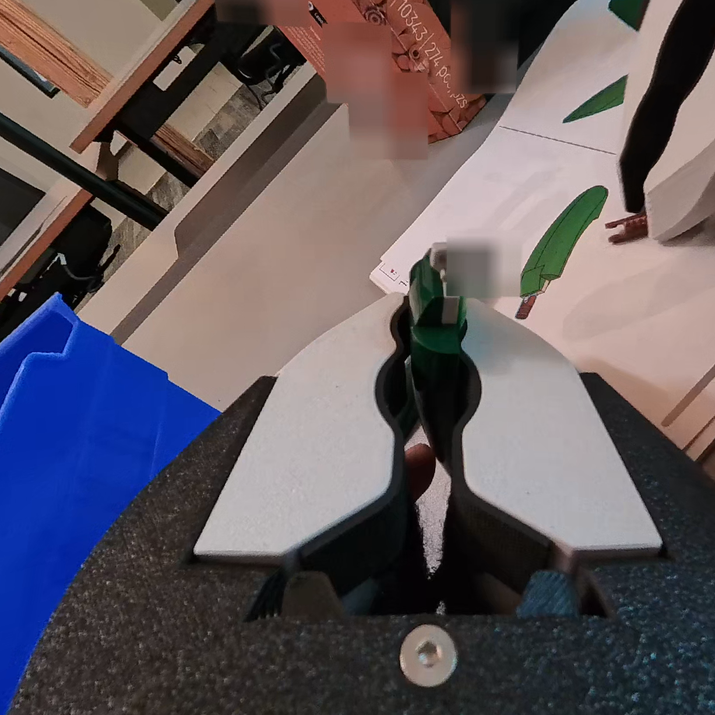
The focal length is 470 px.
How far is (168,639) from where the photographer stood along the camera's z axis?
6.1cm

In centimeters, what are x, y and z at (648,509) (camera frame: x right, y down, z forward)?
(4.3, 2.2, 6.4)

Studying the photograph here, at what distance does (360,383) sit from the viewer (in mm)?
94

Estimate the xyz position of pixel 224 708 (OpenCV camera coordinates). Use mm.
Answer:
(-12, 34, 51)

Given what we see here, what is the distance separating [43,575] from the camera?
0.466 ft

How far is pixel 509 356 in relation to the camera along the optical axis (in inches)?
3.77

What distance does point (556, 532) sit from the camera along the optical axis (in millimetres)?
63

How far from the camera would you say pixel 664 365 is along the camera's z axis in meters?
0.13

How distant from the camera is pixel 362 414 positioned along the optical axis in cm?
8.7

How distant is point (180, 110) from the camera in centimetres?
413.1

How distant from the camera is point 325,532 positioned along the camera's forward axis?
69 millimetres

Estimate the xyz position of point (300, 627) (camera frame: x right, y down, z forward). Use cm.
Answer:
(-0.5, 3.0, 5.6)
